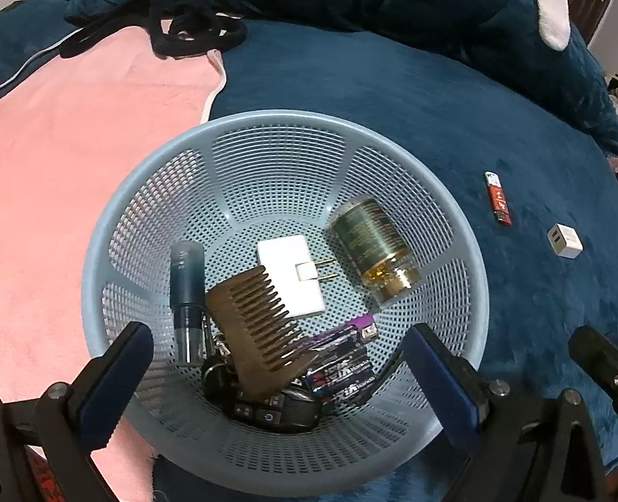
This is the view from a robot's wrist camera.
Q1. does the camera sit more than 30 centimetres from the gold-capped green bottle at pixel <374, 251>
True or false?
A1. False

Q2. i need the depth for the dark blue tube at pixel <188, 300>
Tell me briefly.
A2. Maybe 19.5 centimetres.

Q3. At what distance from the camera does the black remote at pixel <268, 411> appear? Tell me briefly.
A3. The depth is 17.0 centimetres.

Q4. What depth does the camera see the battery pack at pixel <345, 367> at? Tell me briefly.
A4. About 19.4 centimetres from the camera.

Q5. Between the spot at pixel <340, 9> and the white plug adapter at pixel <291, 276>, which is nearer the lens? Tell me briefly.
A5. The white plug adapter at pixel <291, 276> is nearer the lens.

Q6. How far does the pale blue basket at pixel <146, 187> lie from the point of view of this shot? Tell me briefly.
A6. 18.2 centimetres or so.

